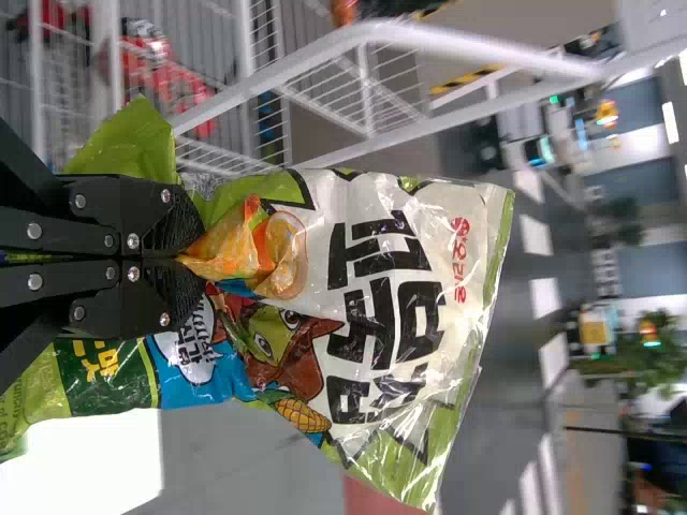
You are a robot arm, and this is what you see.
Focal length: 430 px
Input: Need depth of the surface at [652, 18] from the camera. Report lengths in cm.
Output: 46.5
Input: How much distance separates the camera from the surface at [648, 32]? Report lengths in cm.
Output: 46.6
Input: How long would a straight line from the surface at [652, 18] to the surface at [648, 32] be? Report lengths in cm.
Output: 1.5
